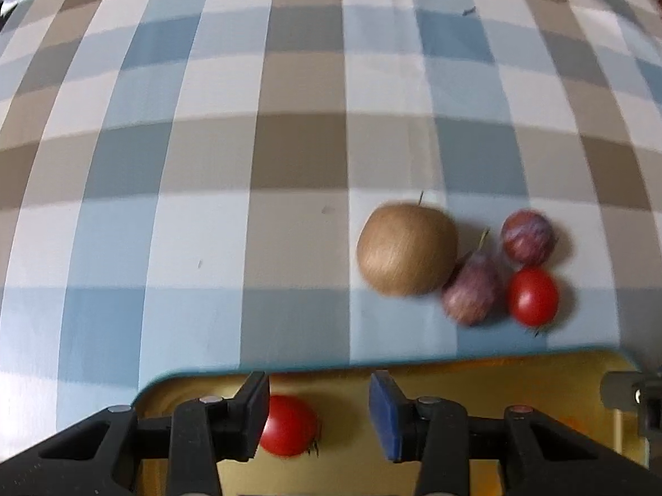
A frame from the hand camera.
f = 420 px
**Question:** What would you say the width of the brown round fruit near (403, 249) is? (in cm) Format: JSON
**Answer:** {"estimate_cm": 5.4}

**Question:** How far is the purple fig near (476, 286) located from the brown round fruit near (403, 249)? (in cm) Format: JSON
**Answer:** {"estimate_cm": 4.8}

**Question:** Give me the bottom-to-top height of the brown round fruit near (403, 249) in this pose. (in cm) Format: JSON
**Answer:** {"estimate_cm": 4.7}

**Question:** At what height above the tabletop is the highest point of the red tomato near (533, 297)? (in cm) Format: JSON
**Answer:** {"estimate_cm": 3.0}

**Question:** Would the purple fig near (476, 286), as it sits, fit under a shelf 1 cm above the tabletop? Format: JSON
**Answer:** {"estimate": false}

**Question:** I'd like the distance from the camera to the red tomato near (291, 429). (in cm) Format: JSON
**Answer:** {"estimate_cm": 20.2}

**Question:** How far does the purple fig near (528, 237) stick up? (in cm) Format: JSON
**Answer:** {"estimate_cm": 3.3}

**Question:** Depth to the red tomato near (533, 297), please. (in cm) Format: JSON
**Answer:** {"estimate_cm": 21.9}

